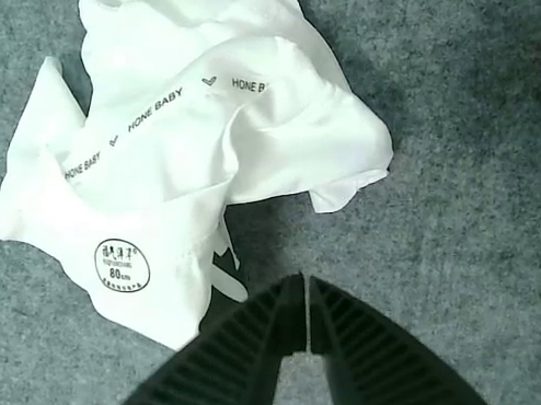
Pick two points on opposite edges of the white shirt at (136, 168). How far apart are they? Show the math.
True span ≈ 16.5 cm
Endpoints: (43, 250), (307, 19)
Apparent span = √((307 - 43)² + (250 - 19)²) = 351 px
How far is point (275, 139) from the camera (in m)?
0.207
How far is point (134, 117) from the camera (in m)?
0.198
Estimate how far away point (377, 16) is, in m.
0.239
